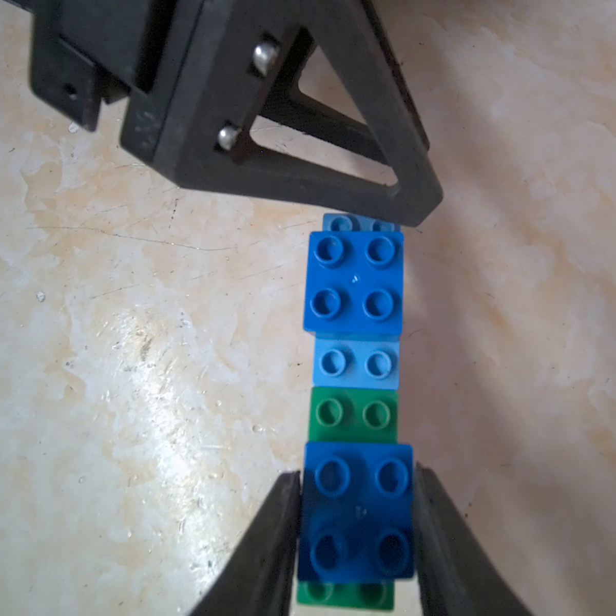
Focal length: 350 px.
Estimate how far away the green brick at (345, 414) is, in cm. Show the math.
Real size ≈ 2.6 cm
Endpoints: (310, 414), (397, 416)
Size in pixels = √((397 − 310)² + (416 − 414)²) = 87 px
Depth = focal length × real size / size in pixels = 350 × 2.6 / 87 = 10.5 cm
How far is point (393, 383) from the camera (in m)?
0.11
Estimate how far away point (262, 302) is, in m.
0.22
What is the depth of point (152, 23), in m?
0.08
